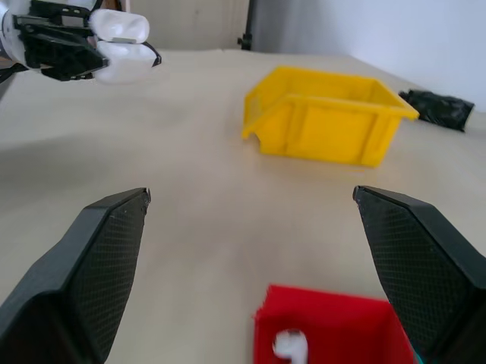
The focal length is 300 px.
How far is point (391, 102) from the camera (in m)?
0.361
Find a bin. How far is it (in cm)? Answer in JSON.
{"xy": [328, 126], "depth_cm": 32.8}
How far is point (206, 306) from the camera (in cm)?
19.1
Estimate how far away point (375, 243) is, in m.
0.089
